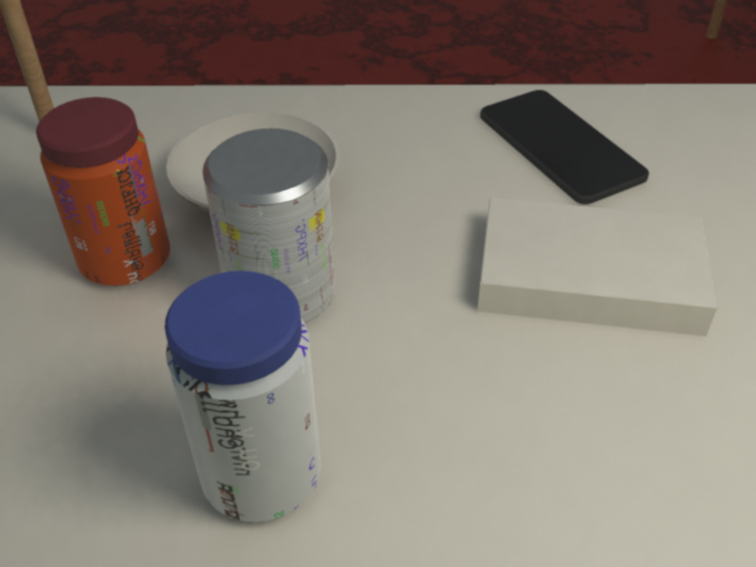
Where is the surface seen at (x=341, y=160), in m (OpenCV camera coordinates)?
(-0.029, -0.099, 0.686)

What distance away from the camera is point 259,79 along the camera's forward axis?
2.108 metres

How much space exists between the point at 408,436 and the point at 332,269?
0.405 ft

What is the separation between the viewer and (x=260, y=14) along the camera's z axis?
2.356m

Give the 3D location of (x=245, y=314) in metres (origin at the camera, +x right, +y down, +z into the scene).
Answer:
(-0.060, 0.014, 0.384)

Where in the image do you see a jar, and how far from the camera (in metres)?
(104, 190), 0.522 metres

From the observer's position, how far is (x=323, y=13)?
235.6cm

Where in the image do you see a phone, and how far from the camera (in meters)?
(564, 146), 0.682 meters

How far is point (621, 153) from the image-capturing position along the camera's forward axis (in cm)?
67.5

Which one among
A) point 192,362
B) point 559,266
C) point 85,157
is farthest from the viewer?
point 559,266

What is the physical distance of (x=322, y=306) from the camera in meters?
0.555

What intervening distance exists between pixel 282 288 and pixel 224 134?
0.317 metres

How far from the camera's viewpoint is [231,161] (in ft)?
1.641

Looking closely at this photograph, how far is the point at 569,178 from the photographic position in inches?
25.69

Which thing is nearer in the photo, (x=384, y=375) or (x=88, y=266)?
(x=384, y=375)

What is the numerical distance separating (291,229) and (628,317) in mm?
223

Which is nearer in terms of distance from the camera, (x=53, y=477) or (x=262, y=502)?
(x=262, y=502)

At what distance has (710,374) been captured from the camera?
523mm

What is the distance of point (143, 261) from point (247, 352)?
231mm
